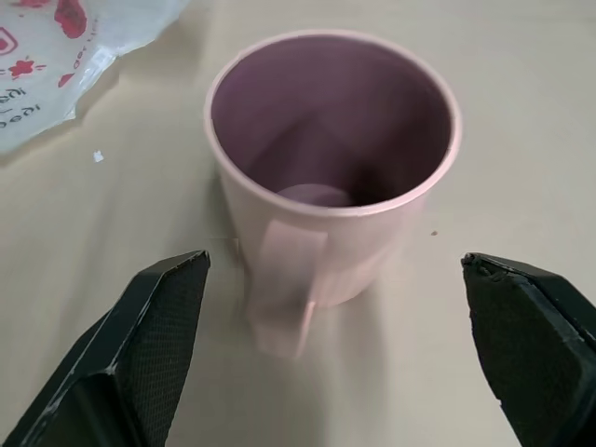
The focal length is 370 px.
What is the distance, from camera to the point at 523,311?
0.241 feet

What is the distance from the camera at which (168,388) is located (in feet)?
0.235

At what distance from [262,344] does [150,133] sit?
142 mm

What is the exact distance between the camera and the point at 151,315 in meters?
0.067

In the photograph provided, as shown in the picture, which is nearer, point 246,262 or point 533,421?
point 533,421

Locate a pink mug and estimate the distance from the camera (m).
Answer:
[331,171], 0.185 m

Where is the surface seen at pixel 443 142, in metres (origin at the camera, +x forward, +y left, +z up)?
(0.124, -0.051, 0.028)

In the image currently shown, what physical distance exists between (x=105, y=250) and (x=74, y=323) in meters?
0.037

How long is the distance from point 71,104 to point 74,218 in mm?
83

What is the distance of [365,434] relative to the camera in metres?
0.144

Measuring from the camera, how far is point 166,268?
0.080 m

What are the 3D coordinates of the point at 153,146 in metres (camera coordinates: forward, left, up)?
(0.215, 0.082, 0.045)

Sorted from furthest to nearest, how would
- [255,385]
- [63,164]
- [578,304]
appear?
[63,164] → [255,385] → [578,304]

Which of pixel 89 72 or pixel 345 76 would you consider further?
pixel 89 72

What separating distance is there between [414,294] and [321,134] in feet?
0.281

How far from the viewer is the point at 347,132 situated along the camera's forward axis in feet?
0.532

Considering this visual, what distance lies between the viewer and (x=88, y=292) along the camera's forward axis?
0.562 ft

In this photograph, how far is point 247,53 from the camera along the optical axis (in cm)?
13.0
